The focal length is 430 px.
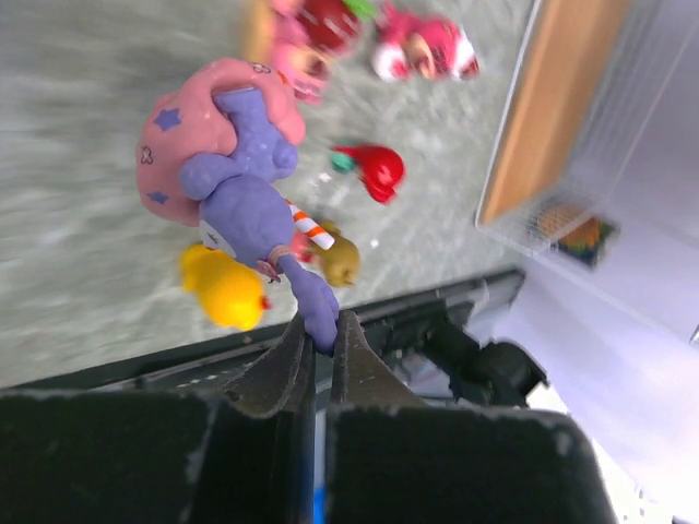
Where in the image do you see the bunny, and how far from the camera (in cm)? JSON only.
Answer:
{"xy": [246, 207], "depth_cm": 12.7}

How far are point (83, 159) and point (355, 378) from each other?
0.614ft

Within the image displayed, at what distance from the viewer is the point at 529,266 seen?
0.783 m

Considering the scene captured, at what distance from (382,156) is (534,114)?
0.865ft

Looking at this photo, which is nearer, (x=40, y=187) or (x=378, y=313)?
(x=40, y=187)

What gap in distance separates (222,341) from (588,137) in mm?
582

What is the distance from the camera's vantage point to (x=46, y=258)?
0.213m

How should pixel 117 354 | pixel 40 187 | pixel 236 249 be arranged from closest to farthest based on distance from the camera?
pixel 236 249 → pixel 40 187 → pixel 117 354

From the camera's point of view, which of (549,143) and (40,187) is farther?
(549,143)

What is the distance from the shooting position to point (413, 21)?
0.847 feet

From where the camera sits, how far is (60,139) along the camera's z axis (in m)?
0.190

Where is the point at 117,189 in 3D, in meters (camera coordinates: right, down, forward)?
(-0.119, -0.039, 0.218)

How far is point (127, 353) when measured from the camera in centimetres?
27.8

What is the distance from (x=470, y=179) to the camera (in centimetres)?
46.2

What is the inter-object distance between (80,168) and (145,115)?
0.132ft

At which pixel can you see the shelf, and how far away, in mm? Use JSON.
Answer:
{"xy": [546, 109], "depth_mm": 470}

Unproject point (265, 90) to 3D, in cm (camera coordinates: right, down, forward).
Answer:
(-2.7, -5.7, 13.8)

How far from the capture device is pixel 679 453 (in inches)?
26.01

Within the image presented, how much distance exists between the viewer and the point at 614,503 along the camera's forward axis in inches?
17.46
